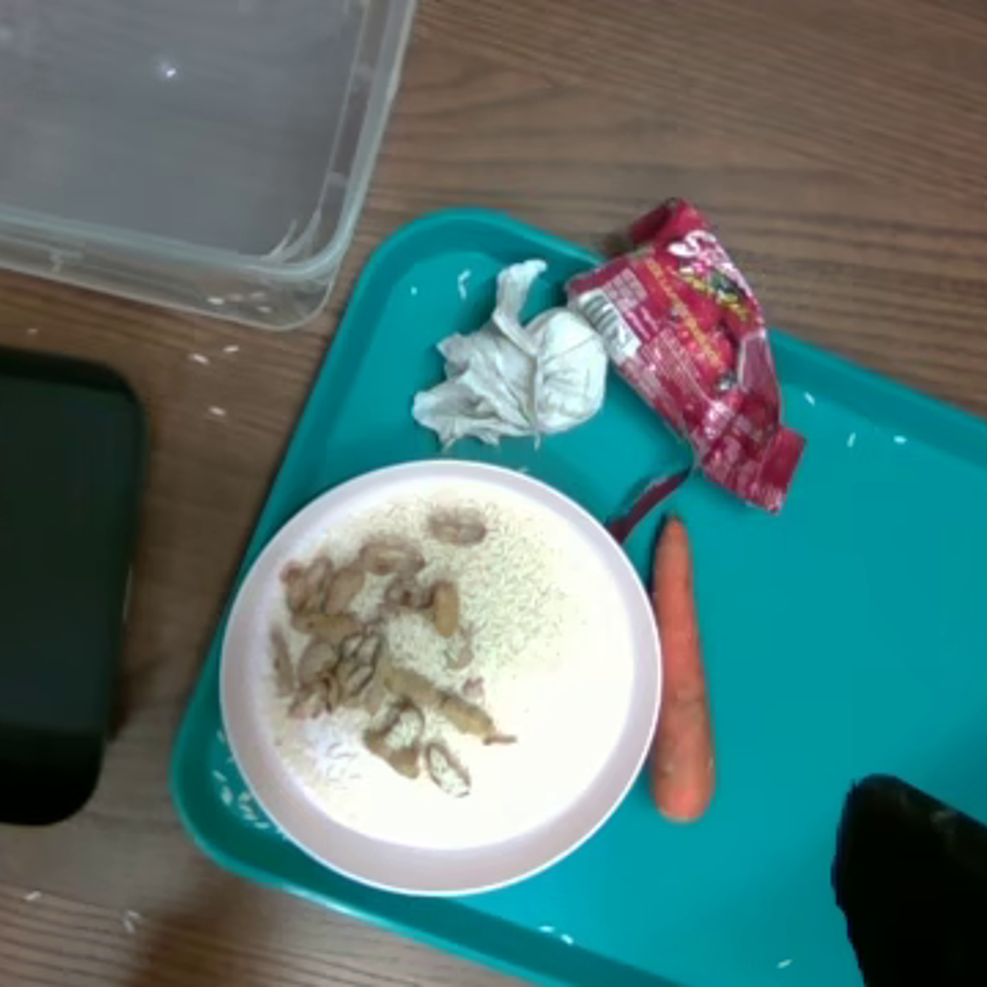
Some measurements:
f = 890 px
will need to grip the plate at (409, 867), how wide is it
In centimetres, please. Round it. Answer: 19
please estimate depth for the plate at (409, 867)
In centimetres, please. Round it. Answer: 39
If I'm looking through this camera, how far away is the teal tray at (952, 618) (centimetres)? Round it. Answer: 41
